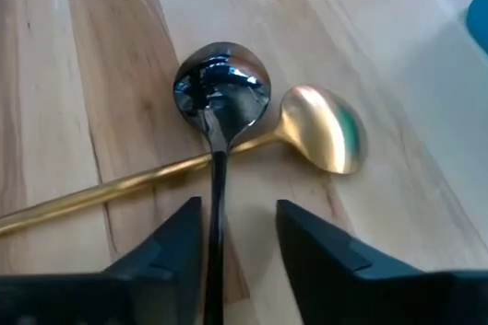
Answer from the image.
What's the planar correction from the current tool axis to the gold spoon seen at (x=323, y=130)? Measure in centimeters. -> Right: 3.0 centimeters, up: 2.6 centimeters
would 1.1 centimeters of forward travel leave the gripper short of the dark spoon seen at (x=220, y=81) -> Yes
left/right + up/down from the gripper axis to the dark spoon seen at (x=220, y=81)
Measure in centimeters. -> Left: 1.0 centimeters, up: 4.3 centimeters
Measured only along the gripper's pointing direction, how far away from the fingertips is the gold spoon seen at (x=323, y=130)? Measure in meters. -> 0.017 meters
